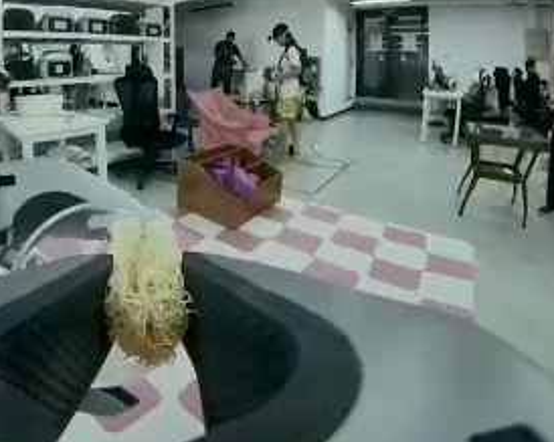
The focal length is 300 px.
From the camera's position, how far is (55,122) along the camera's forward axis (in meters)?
1.542

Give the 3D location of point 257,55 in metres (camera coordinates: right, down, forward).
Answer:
(-0.188, -2.917, 5.061)

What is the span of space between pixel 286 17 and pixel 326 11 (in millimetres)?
761

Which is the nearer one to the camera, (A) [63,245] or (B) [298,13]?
(A) [63,245]

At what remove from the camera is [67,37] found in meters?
1.894

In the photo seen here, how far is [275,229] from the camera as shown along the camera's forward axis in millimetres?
657

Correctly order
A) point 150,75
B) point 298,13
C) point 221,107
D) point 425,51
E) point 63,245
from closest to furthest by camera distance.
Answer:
point 63,245 → point 150,75 → point 221,107 → point 298,13 → point 425,51

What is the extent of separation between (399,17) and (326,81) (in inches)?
98.40

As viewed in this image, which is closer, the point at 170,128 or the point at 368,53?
the point at 170,128

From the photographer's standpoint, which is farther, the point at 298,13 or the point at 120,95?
the point at 298,13

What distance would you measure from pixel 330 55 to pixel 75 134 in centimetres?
524.9

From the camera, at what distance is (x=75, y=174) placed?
0.149 metres

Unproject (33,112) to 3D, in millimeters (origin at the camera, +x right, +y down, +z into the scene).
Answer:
(-1733, -692, 1632)

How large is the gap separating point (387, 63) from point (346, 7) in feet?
5.093

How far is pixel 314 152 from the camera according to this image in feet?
13.343

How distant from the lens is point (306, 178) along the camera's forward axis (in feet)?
10.689

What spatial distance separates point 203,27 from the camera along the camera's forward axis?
4.782 meters

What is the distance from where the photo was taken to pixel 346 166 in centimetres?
367.8

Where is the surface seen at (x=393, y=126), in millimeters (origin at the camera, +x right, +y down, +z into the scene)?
(2233, -1611, 5801)

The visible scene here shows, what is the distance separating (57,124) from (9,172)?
1931 mm

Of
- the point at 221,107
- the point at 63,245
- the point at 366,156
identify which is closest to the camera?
the point at 63,245

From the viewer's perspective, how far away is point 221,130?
109.68 inches

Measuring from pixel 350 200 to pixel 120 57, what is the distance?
453.2 cm
